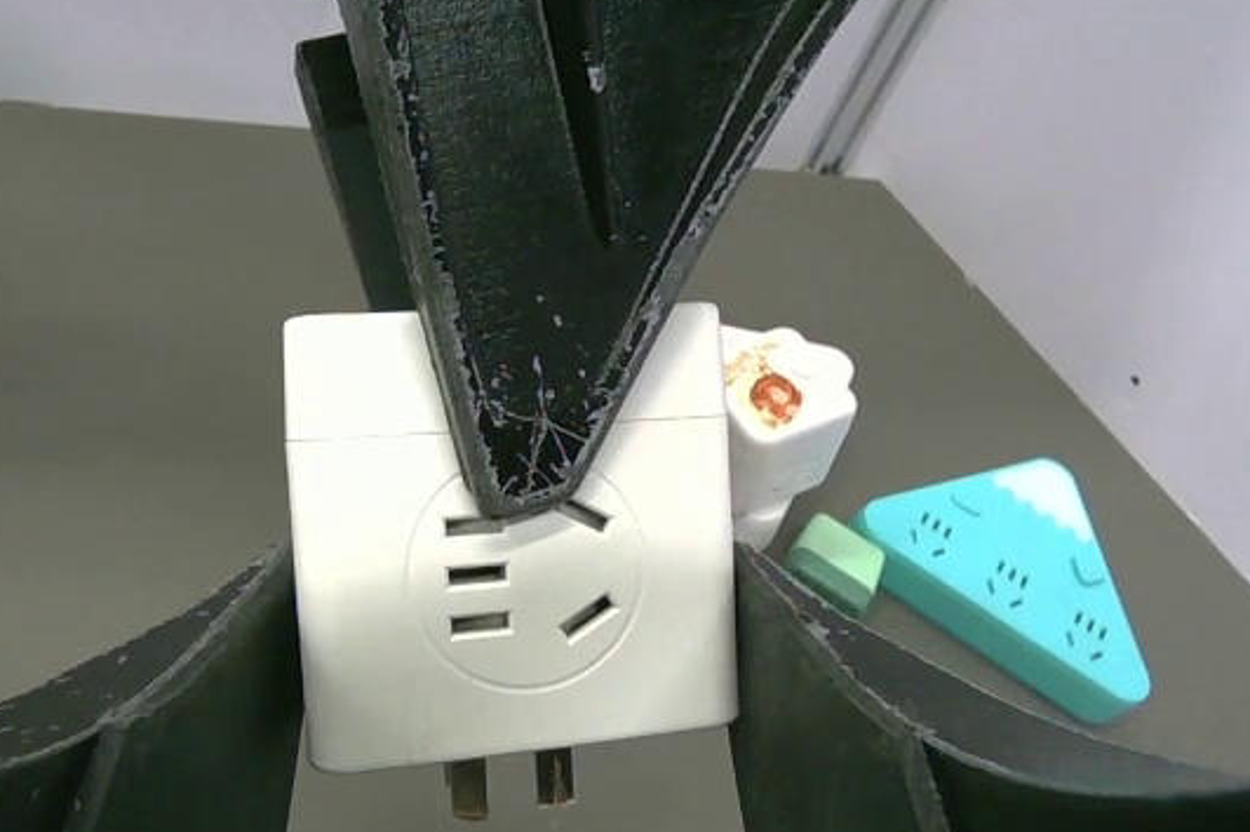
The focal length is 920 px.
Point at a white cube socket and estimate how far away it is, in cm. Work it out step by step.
Pixel: (466, 635)
Edge pixels: (295, 545), (729, 529)
Apparent span = √((729 − 295)² + (545 − 529)²) = 434 px
True span ≈ 5.5 cm
Depth = focal length × true span ÷ apparent span = 920 × 5.5 ÷ 434 = 11.7 cm
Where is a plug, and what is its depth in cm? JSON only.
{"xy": [995, 553], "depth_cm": 45.3}
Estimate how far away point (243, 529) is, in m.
0.377
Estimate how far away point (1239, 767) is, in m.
0.454
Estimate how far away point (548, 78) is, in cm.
9.6
